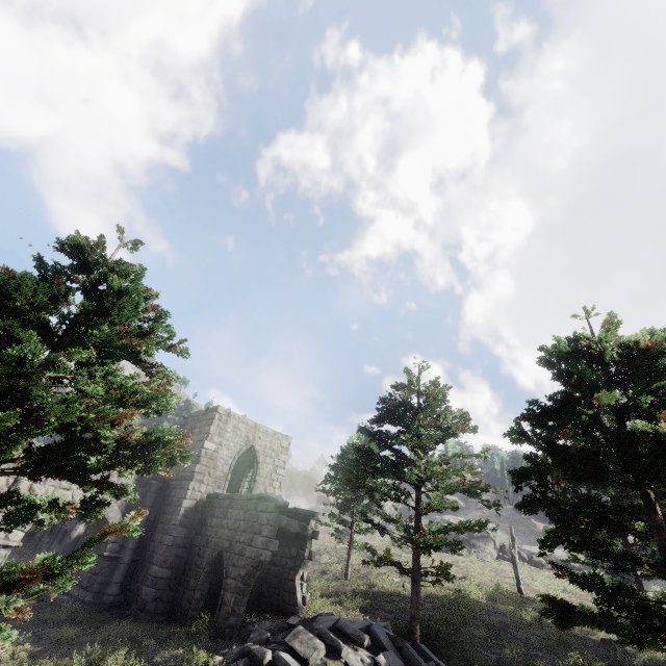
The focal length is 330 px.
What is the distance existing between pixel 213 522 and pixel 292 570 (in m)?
4.40

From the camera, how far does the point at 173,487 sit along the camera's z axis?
18266mm

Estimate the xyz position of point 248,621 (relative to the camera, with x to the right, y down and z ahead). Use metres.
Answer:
(-3.61, 12.30, 14.18)

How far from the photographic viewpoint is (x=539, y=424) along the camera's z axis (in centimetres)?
894

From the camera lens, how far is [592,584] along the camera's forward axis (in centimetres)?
619

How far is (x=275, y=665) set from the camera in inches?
382

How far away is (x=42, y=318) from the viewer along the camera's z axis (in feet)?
19.6

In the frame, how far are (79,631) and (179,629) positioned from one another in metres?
3.52

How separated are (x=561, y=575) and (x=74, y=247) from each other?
42.3ft

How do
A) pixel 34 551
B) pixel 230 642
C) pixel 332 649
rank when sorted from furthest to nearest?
pixel 34 551 > pixel 230 642 > pixel 332 649

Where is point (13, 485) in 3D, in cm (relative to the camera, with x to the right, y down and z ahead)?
(-1345, 641, 1399)

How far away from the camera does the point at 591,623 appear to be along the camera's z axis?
20.4 feet

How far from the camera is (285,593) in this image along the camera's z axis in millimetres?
15289

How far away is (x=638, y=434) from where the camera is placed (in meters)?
5.40

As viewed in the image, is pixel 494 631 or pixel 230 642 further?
pixel 494 631

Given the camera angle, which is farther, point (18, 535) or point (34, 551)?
point (34, 551)

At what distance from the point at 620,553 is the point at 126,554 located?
1978 cm

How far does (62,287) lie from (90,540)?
4.87 metres

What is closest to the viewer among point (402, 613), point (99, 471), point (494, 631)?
point (99, 471)

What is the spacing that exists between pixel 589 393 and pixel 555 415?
1527mm

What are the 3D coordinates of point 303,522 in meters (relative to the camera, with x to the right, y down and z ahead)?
(-1.43, 9.19, 16.11)

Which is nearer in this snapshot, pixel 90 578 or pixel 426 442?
pixel 426 442

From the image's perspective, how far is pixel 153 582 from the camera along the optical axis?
49.5 feet
